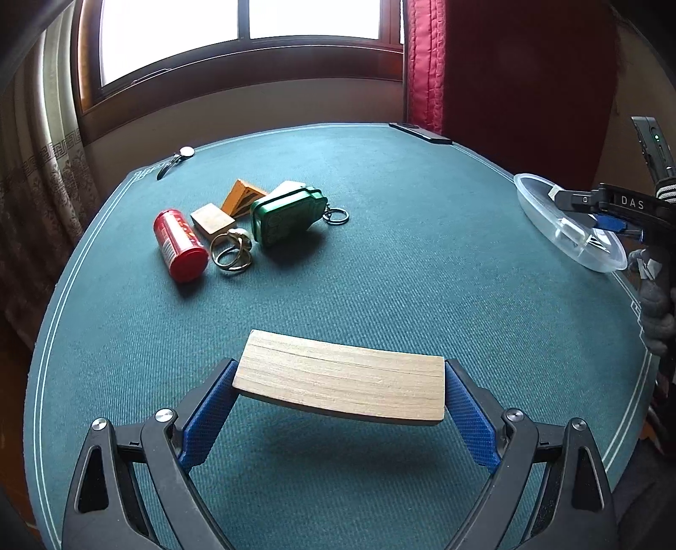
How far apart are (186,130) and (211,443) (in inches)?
30.61

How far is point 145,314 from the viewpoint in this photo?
16.0 cm

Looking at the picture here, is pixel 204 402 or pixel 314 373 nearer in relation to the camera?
pixel 204 402

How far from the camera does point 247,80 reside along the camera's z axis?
0.512m

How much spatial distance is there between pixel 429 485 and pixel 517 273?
0.635ft

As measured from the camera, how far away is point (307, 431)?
11.7cm

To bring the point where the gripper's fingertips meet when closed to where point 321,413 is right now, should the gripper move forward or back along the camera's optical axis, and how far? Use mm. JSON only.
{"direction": "back", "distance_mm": 37}

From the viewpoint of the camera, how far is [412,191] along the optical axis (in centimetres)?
28.9

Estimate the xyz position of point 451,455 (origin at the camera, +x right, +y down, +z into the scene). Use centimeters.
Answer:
(5.9, 8.8, 10.6)

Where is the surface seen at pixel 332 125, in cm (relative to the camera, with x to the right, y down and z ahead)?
(-1.5, -37.7, 52.4)

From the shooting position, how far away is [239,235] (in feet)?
0.608

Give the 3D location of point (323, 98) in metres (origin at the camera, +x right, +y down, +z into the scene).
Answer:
(-0.046, -0.549, 0.615)

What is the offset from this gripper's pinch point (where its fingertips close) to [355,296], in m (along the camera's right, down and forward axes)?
(0.012, -0.028, 0.046)

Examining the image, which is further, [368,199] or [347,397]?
[368,199]

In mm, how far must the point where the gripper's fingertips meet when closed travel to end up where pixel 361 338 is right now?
29

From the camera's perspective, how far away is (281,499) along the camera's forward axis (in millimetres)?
91

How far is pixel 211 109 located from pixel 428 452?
0.814 m

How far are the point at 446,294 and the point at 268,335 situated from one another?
0.131m

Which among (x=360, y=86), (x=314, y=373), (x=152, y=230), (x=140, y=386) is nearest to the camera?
(x=314, y=373)

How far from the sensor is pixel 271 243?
205mm

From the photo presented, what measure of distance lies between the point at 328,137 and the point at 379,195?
252 millimetres

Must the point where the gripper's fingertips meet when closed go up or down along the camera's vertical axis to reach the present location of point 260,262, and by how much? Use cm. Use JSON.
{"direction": "up", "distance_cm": 5.3}

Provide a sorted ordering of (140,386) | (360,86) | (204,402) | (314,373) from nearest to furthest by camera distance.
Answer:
(204,402)
(314,373)
(140,386)
(360,86)

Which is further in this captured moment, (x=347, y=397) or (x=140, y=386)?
(x=140, y=386)

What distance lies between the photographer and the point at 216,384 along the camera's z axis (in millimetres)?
88

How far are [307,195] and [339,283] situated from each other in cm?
7.4

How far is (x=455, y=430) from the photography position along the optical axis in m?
0.115
